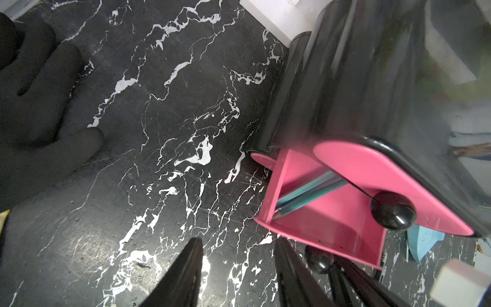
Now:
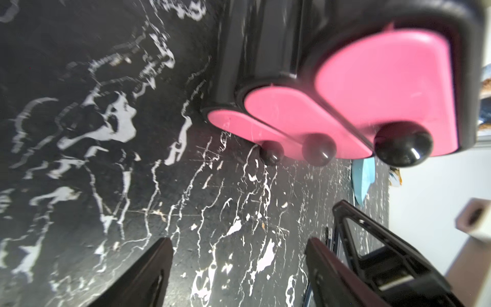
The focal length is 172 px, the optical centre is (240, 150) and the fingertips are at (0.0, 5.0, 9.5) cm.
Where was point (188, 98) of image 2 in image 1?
[245, 139]
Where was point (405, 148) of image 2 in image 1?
[394, 212]
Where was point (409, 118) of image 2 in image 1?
[397, 191]
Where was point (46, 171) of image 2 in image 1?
[167, 177]
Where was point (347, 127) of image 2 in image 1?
[353, 185]
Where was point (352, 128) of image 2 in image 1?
[357, 186]
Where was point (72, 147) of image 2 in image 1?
[179, 165]
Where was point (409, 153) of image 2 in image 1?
[395, 218]
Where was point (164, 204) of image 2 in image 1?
[220, 209]
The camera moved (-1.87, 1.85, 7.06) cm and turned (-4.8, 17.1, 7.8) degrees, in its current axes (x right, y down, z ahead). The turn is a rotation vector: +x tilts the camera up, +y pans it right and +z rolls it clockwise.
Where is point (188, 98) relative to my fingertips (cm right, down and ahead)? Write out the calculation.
Same point in image 1: (245, 139)
Lens distortion: small, but non-square pixels can throw off triangulation
Depth by eye ≈ 18.6 cm
Right of the camera ≈ -5.6 cm
Down from the camera ≈ -5.2 cm
Offset = (right, down, depth) - fingertips = (-5.6, -5.2, 18.6) - (0.0, 5.0, 9.5) = (-5.6, -10.2, 9.1) cm
Between the fingers? no
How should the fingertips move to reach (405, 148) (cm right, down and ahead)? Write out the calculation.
Same point in image 1: (394, 212)
Lens distortion: small
Without the rotation = (394, 212) rotated by (4.8, -17.1, -7.8) degrees = (322, 173)
Disparity in x = 322 - 405 = -83 px
Pixels from centre = 322 - 240 = 82 px
Depth = (focal length · move right - pixels from centre · move ahead) / disparity = (172 · (-1.87) - 82 · 7.06) / (-83) = (-321.64 - 578.92) / (-83) = -900.56 / (-83) = 10.9 cm
Right of the camera = (x - centre x) · depth / focal length = (405 - 240) · 10.9 / 172 = 10.5 cm
Down from the camera = (y - centre y) · depth / focal length = (148 - 150) · 10.9 / 172 = -0.1 cm
Offset = (right, down, depth) - fingertips = (10.5, -0.1, 10.9) - (0.0, 5.0, 9.5) = (10.5, -5.1, 1.4) cm
Between the fingers? no
